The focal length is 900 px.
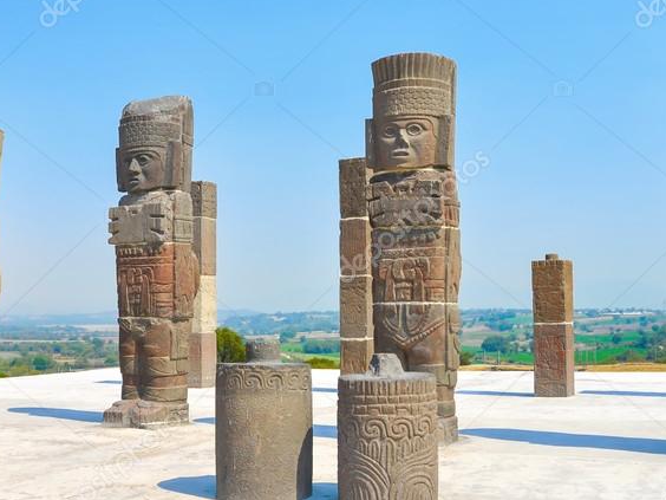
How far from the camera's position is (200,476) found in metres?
7.85

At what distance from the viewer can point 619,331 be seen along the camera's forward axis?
53.3m

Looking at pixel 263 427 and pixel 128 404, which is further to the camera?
pixel 128 404

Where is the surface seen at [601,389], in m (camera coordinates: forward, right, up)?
(16.68, 5.01, -2.60)

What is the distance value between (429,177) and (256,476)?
409 centimetres

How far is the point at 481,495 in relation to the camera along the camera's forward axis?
6908mm

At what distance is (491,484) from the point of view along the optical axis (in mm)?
7389

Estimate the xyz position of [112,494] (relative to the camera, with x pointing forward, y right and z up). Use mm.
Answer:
(7109, -1740, -1933)

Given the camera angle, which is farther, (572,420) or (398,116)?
(572,420)

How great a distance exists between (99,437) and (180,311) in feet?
6.60

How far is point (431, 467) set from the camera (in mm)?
6466

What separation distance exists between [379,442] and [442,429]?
3.31m

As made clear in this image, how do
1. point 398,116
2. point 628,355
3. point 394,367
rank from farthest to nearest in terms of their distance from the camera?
point 628,355 > point 398,116 > point 394,367

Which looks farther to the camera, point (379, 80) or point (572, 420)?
point (572, 420)

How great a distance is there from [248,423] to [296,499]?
686mm

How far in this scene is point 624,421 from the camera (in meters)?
11.6

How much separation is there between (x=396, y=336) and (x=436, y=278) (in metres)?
0.76

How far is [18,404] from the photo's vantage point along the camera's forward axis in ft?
47.3

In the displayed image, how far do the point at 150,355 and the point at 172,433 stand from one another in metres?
1.23

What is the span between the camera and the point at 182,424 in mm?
11609

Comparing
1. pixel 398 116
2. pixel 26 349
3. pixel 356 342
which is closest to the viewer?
pixel 398 116

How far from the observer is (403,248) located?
963 centimetres

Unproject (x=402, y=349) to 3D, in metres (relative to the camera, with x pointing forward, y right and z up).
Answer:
(9.66, 0.74, -1.07)
